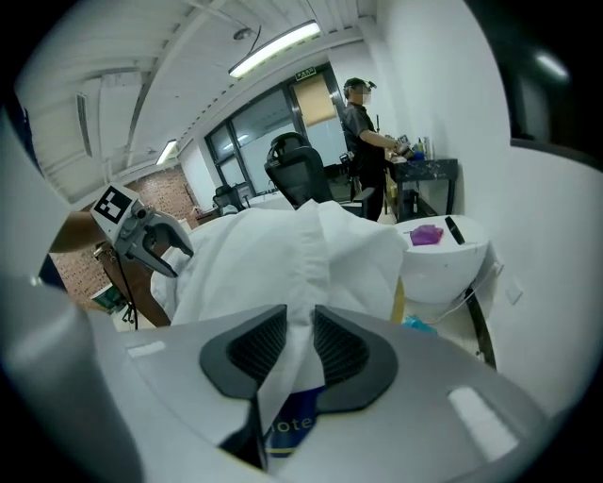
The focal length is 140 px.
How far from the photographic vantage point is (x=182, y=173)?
11.630 ft

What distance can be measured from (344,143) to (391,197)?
138.0 centimetres

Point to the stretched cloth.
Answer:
[284, 256]

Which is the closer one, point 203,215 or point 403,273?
point 403,273

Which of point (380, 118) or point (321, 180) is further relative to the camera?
point (380, 118)

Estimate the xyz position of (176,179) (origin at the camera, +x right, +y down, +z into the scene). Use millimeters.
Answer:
(-3942, -1742, 3401)

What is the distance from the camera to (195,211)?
3.89 m

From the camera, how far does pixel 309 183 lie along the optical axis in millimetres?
783

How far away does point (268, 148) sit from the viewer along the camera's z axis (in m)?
2.76

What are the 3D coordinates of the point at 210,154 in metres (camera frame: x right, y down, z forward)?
(-2.573, -2.267, 3.238)

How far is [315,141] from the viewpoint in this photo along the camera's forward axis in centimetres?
238.6

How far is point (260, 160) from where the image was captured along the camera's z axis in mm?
2978

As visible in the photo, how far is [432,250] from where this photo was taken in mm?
571

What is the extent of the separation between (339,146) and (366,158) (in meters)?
1.63

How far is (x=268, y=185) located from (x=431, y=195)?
10.279 feet

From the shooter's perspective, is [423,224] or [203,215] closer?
[423,224]

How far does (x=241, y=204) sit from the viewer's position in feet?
8.74

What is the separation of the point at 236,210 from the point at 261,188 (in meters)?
1.15
